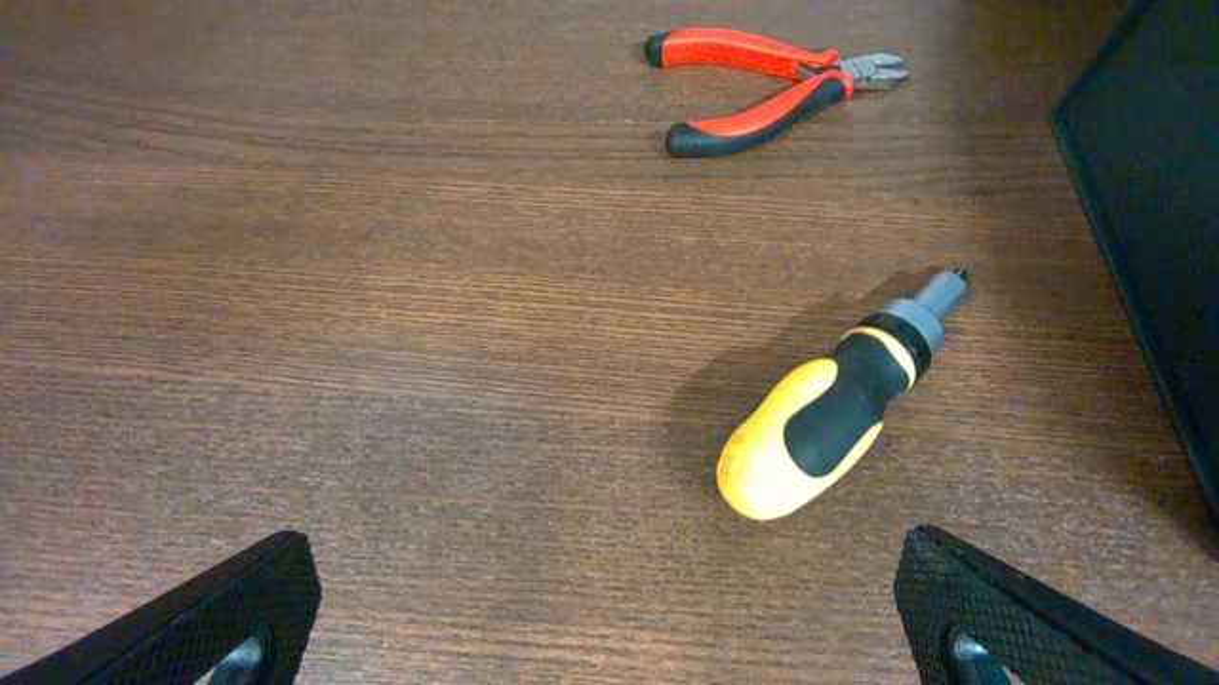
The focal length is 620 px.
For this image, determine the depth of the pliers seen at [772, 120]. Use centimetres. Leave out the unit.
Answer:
24.3
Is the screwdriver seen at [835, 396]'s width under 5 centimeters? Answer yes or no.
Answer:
yes
